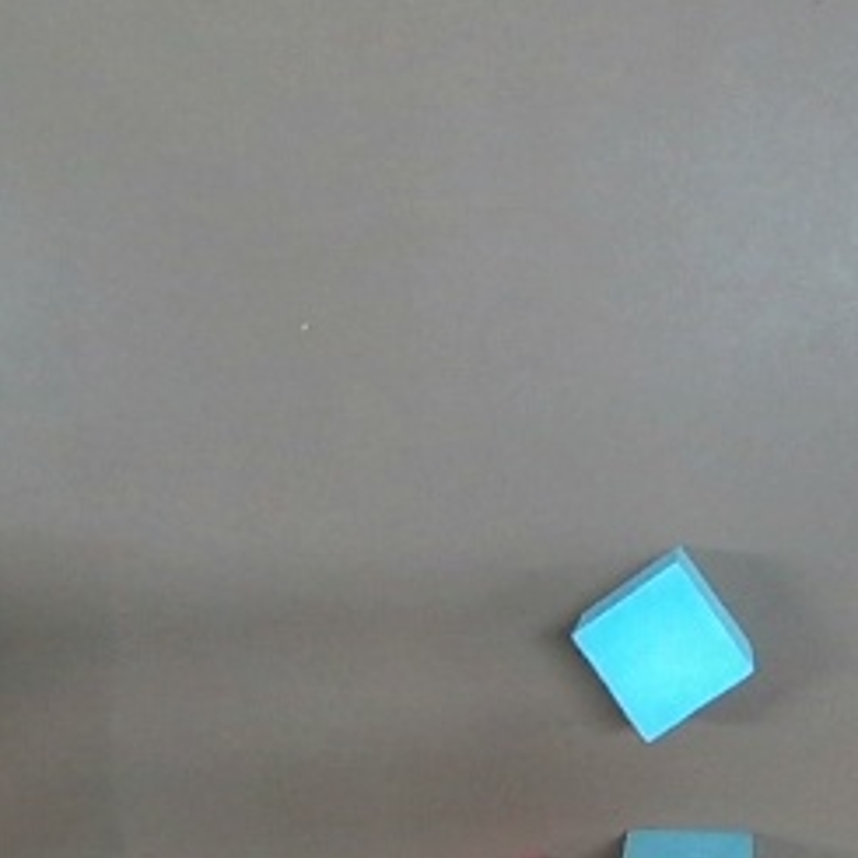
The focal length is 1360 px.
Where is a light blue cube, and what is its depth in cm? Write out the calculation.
Position in the image: (660, 639)
Edges: (624, 587), (704, 702)
Span in the image = √((704 − 624)² + (702 − 587)²) = 140 px
Actual span ≈ 6.3 cm
Depth = focal length × actual span ÷ span in the image = 1360 × 6.3 ÷ 140 = 61.2 cm
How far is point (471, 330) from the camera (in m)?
0.65
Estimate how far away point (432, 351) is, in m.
0.66
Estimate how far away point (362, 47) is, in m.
0.64
